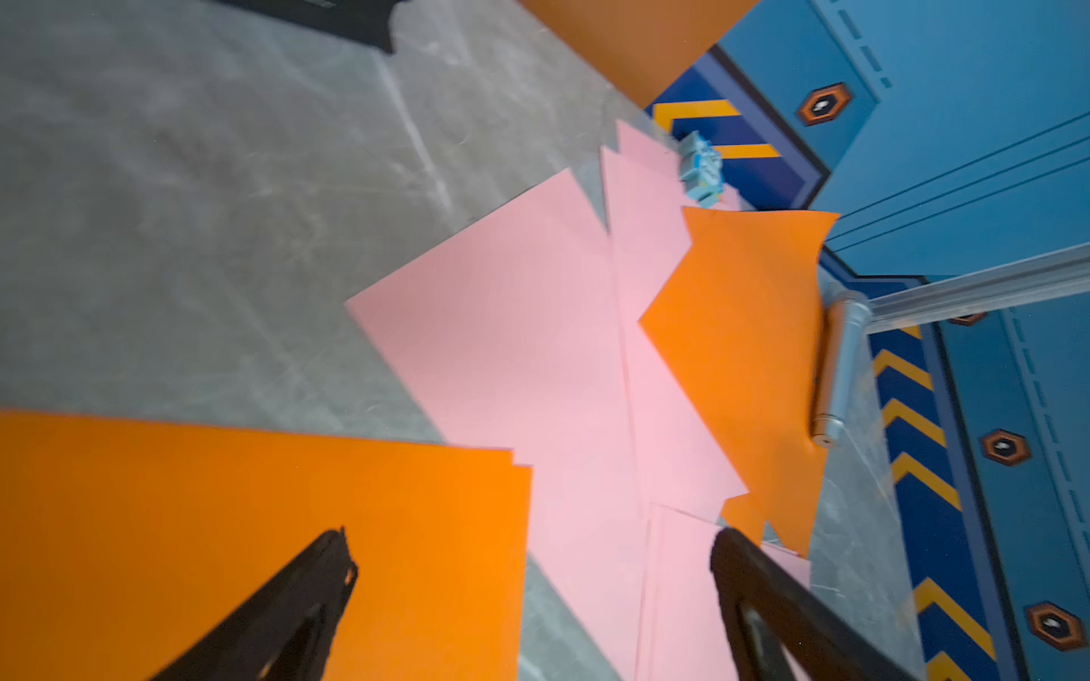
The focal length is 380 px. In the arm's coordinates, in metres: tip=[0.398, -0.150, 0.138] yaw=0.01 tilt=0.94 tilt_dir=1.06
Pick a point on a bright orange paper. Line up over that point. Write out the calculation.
Bright orange paper: pixel (732, 320)
Spot straight below the gripper: (398, 507)
Error right in the picture ~ 0.330 m
Error up in the picture ~ 0.154 m
Picture right, in the arm's axes = (cos(yaw), sin(yaw)) = (cos(0.01), sin(0.01)) = (1.000, 0.010)
Picture up, in the arm's axes = (-sin(yaw), cos(yaw)) = (-0.010, 1.000)
Move = error right * picture right + error up * picture up = 0.330 * (1.000, 0.010) + 0.154 * (-0.010, 1.000) = (0.328, 0.157) m
Goal = tip + move = (0.398, -0.150) + (0.328, 0.157) = (0.726, 0.007) m
Distance to move = sqrt(0.328**2 + 0.157**2) = 0.364 m
Lined up before the move (within 0.02 m)? 0.364 >= 0.02, so no
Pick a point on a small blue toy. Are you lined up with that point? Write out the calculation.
Small blue toy: pixel (701, 162)
Spot straight below the gripper: (398, 507)
Error right in the picture ~ 0.281 m
Error up in the picture ~ 0.307 m
Picture right, in the arm's axes = (cos(yaw), sin(yaw)) = (cos(0.01), sin(0.01)) = (1.000, 0.010)
Picture up, in the arm's axes = (-sin(yaw), cos(yaw)) = (-0.010, 1.000)
Move = error right * picture right + error up * picture up = 0.281 * (1.000, 0.010) + 0.307 * (-0.010, 1.000) = (0.278, 0.310) m
Goal = tip + move = (0.398, -0.150) + (0.278, 0.310) = (0.676, 0.160) m
Distance to move = sqrt(0.278**2 + 0.310**2) = 0.416 m
Lined up (within 0.02 m)? 0.416 >= 0.02, so no
